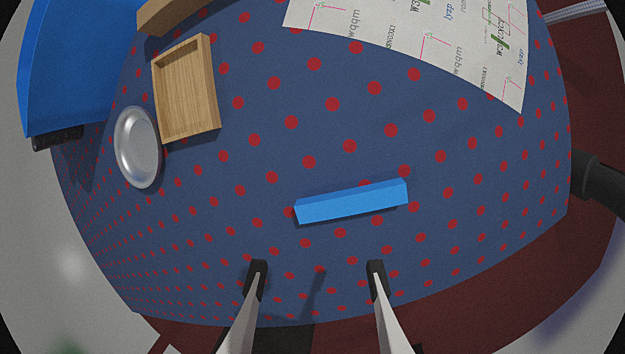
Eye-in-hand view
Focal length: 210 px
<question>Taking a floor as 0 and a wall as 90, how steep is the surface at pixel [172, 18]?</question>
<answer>90 degrees</answer>
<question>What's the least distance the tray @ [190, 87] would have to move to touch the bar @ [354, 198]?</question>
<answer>12 centimetres</answer>
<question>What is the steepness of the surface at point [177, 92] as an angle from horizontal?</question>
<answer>0 degrees</answer>
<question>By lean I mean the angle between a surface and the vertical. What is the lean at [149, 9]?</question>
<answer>90 degrees</answer>
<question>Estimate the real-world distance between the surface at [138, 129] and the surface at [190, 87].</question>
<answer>12 centimetres</answer>
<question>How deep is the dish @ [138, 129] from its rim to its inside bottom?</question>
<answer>2 centimetres</answer>
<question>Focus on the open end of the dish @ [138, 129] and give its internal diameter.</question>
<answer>11 centimetres</answer>
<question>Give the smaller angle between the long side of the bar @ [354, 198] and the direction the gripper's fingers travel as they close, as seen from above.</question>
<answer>15 degrees</answer>
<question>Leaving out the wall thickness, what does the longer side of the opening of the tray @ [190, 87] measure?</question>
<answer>10 centimetres</answer>
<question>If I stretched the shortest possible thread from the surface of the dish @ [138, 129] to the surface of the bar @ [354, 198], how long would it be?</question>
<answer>18 centimetres</answer>
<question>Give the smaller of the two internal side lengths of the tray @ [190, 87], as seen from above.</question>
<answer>7 centimetres</answer>
